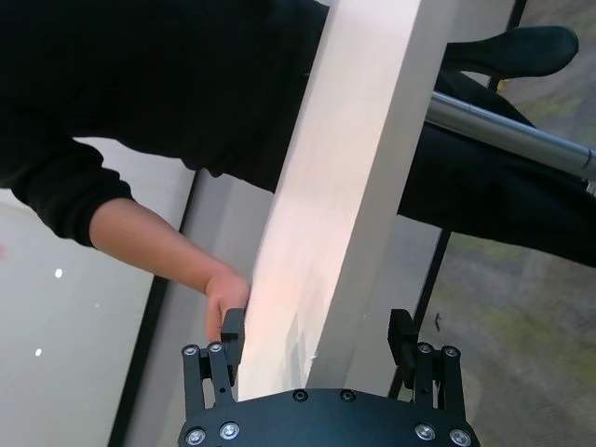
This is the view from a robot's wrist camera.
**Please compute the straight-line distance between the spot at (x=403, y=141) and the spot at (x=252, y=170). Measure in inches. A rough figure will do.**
21 inches.

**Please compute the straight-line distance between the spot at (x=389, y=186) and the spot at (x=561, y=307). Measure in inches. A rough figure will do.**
40 inches.

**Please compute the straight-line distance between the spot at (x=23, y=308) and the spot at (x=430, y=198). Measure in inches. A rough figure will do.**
53 inches.

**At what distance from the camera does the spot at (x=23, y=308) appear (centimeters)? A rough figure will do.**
123 centimeters.

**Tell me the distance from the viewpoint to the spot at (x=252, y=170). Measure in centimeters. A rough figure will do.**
66 centimeters.

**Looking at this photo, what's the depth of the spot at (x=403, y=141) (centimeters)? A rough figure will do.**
15 centimeters.

